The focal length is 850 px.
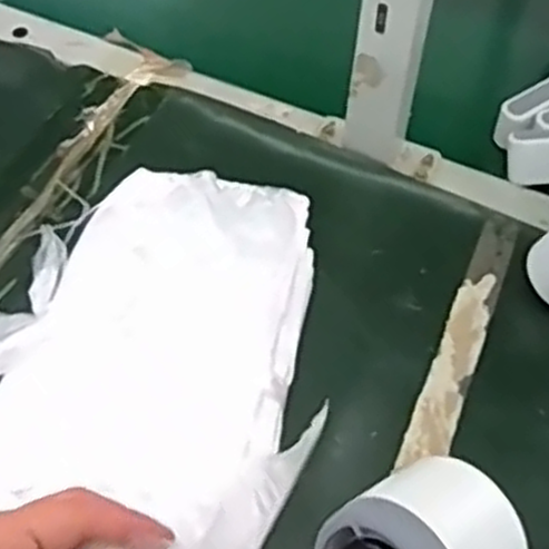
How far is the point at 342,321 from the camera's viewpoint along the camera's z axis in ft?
1.902

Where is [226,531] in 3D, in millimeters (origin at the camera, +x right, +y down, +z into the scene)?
(-21, 112, 398)

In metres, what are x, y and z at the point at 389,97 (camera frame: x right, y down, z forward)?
(0.084, -0.129, 0.606)

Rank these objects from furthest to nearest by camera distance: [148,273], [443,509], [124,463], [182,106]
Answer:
[182,106]
[148,273]
[124,463]
[443,509]

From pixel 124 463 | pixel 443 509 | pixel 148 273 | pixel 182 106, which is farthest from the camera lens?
pixel 182 106

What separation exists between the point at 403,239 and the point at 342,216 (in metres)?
0.048

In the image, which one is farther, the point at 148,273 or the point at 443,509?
the point at 148,273

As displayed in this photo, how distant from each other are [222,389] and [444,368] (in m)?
0.150

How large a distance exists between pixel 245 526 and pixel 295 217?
0.771 feet

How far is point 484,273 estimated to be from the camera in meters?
0.599

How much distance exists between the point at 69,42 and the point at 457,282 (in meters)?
0.396

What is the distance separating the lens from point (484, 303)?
0.586 m

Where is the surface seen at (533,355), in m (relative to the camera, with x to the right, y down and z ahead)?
(0.172, 0.053, 0.567)

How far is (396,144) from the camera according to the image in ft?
2.133

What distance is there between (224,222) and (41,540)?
0.264 meters

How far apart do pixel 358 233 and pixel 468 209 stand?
8.7 centimetres

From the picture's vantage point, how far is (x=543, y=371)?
56.0 centimetres

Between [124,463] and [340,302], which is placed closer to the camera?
[124,463]

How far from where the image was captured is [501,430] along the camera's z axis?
1.759 ft

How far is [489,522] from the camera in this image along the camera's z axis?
1.017ft

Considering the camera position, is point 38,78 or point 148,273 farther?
point 38,78

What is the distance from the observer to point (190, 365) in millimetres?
515

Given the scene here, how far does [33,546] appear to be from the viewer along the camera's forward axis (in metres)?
0.355
